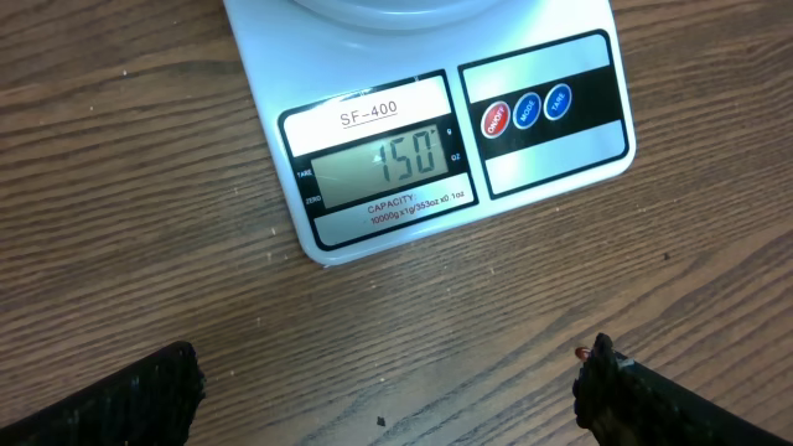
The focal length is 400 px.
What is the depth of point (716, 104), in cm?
20.0
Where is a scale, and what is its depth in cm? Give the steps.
Location: (444, 107)
Opposite edges: (267, 137), (615, 29)
Apparent span = √((615 − 267)² + (137 − 29)²) = 364 px
True span ≈ 15.1 cm
Depth = focal length × true span ÷ apparent span = 400 × 15.1 ÷ 364 = 16.6 cm
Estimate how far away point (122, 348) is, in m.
0.161
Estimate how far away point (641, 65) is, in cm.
19.4
